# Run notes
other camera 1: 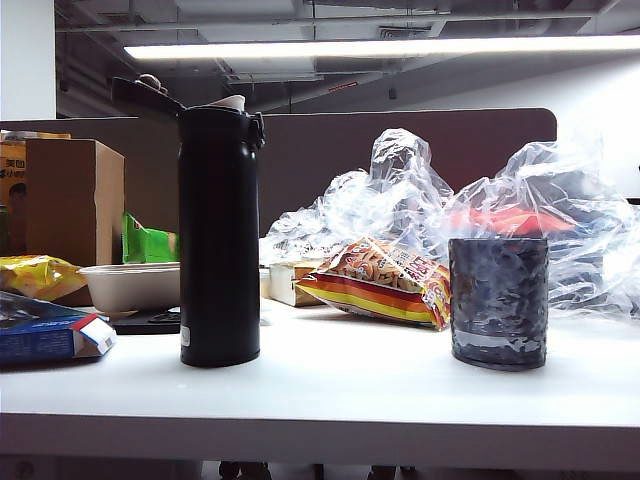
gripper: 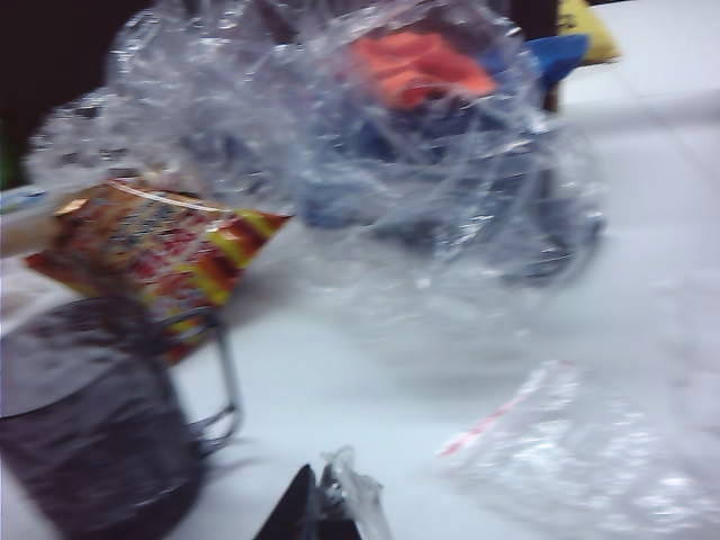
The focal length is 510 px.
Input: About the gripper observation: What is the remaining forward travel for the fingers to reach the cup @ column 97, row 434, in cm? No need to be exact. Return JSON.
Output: {"result_cm": 7}
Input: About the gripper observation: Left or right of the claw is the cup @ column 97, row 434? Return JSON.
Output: {"result": "left"}
